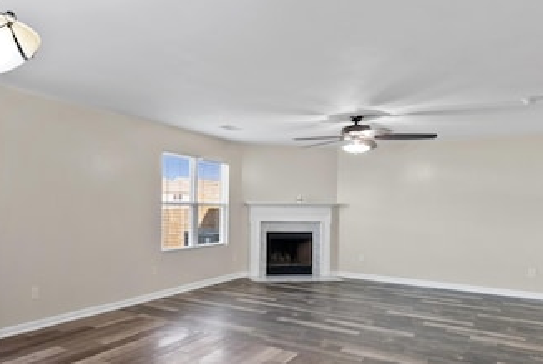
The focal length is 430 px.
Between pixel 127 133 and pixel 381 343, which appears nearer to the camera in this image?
pixel 381 343

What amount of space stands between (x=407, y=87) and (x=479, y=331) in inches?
110

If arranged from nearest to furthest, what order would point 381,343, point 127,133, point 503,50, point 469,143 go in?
point 503,50
point 381,343
point 127,133
point 469,143

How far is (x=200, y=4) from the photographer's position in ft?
8.22

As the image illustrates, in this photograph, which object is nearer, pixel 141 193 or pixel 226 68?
pixel 226 68

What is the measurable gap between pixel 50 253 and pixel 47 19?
8.88 ft

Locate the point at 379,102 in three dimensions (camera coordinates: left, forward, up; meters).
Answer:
(-1.05, 4.95, 0.82)

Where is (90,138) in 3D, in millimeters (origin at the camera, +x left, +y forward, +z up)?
(2161, 4806, 515)

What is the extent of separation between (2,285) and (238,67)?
306 centimetres

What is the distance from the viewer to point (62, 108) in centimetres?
445

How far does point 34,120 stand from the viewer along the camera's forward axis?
13.6 ft

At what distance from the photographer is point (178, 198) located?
6.54 meters

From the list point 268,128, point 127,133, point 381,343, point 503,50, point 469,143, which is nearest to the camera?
point 503,50

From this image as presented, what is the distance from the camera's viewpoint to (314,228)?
8436 mm

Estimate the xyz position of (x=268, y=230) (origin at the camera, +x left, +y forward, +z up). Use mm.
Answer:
(142, 8224, -920)

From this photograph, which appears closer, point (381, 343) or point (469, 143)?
point (381, 343)

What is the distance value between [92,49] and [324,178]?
5.99 metres

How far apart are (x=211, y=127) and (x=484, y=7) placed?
4045 millimetres

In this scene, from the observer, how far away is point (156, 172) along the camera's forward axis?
5.92 m

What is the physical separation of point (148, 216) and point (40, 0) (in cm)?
382

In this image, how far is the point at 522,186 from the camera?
749 centimetres

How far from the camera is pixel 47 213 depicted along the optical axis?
167 inches

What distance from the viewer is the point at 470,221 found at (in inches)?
304
